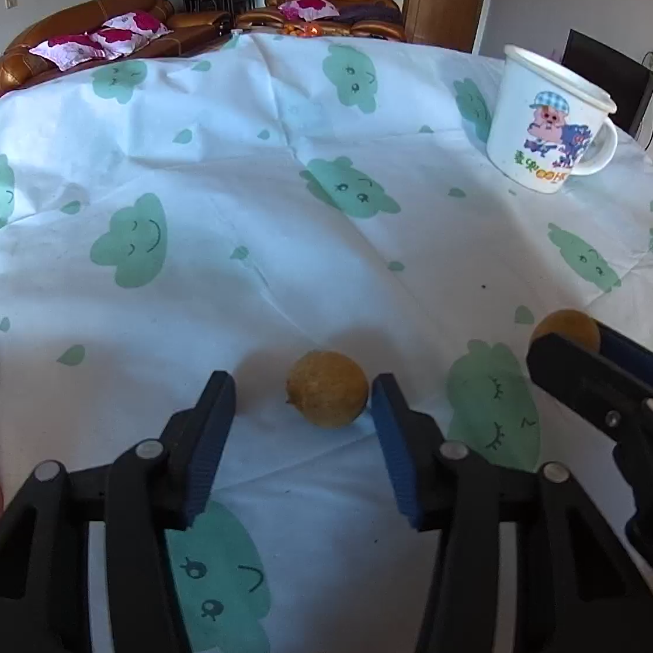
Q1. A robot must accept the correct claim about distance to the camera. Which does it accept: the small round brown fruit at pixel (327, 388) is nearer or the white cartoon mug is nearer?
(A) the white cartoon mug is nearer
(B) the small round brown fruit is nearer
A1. (B) the small round brown fruit is nearer

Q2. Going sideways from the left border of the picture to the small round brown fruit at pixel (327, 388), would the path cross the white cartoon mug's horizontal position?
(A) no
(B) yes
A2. (A) no

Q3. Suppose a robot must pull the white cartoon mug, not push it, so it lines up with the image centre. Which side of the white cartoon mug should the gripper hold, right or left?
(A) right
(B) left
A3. (B) left

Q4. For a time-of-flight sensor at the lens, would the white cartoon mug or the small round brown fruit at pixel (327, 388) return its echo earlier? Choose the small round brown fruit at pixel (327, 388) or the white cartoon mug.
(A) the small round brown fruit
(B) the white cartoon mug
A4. (A) the small round brown fruit

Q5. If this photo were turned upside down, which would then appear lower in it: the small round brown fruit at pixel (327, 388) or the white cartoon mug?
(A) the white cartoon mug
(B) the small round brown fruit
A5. (A) the white cartoon mug

